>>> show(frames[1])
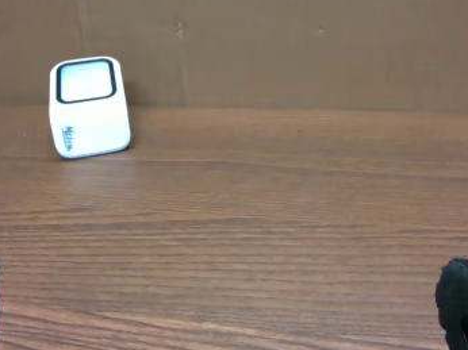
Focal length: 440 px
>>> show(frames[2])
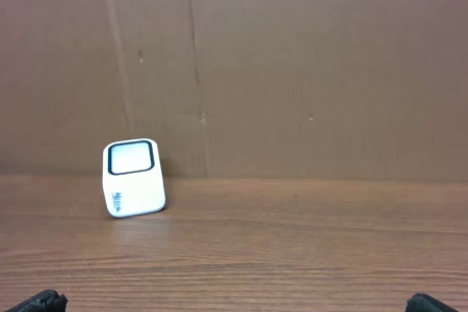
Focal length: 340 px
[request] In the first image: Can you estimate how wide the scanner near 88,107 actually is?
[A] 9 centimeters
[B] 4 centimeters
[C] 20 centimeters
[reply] A
